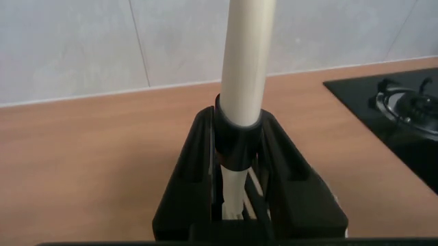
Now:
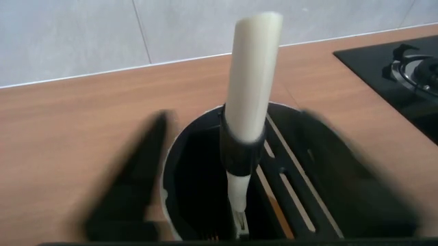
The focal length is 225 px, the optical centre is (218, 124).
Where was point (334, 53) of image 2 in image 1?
[324, 83]
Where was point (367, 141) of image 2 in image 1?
[353, 171]
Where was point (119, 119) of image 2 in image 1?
[116, 140]
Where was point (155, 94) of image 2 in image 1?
[152, 117]
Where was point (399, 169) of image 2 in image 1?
[382, 199]
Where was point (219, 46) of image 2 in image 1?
[215, 71]
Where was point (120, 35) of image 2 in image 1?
[122, 59]
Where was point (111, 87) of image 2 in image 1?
[110, 108]
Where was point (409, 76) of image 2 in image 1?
[392, 108]
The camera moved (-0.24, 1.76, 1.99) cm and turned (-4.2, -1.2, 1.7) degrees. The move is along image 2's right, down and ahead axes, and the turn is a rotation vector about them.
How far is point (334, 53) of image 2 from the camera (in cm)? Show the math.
In image 1: (324, 83)
Lens distortion: small
Without the rotation = (324, 83) rotated by (4.2, 1.2, -1.7) degrees = (330, 62)
Parallax in y = 62 - 53 = 9 px, too small to triangulate
Depth by eye ≈ 56.2 cm
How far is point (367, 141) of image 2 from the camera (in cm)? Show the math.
In image 1: (353, 171)
Lens distortion: small
Without the rotation = (353, 171) rotated by (4.2, 1.2, -1.7) degrees = (359, 150)
Parallax in y = 150 - 141 = 9 px, too small to triangulate
Depth by eye ≈ 37.0 cm
